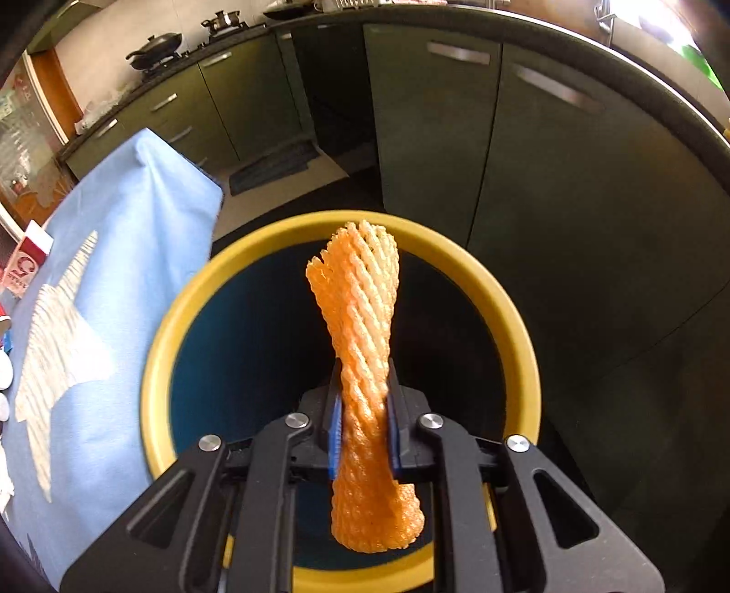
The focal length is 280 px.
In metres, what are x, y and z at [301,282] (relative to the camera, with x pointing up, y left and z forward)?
(0.012, 0.046, 0.213)

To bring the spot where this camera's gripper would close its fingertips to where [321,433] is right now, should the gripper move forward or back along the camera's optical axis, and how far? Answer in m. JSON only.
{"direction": "back", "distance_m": 0.057}

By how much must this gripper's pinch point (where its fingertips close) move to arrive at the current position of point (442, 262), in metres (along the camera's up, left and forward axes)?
(0.058, -0.048, 0.034)

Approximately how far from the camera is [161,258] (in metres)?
0.21

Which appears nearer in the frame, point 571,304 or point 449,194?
point 571,304

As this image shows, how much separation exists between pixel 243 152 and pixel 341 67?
3.042 feet

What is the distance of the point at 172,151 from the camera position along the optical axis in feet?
0.82

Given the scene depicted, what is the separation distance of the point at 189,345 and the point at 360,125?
0.84 meters

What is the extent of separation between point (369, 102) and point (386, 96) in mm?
103

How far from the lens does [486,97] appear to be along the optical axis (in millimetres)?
318

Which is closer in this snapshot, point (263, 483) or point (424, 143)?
point (263, 483)

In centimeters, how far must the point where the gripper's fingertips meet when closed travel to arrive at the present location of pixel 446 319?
7.7

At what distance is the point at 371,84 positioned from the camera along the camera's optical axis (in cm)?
56.2

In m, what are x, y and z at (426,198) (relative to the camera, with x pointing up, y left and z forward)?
(0.257, -0.167, 0.673)

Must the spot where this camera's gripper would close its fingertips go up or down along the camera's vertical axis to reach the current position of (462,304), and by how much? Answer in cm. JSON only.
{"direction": "up", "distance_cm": 3.3}

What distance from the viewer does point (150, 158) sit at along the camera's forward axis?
8.57 inches

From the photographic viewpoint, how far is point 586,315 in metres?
0.35

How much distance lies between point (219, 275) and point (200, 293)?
0.063ft

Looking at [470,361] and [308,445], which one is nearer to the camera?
[308,445]

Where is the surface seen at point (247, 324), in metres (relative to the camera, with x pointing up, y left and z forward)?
(-0.021, 0.090, 0.210)

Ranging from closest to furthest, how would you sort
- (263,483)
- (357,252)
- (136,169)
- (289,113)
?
(263,483), (357,252), (136,169), (289,113)

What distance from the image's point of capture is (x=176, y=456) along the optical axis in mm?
122

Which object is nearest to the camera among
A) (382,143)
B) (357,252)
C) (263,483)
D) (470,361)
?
(263,483)

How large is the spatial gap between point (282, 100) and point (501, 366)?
5.230 feet

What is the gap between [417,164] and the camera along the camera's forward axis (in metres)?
0.62

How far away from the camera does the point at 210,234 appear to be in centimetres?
28.9

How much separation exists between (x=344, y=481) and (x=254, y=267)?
0.16 metres
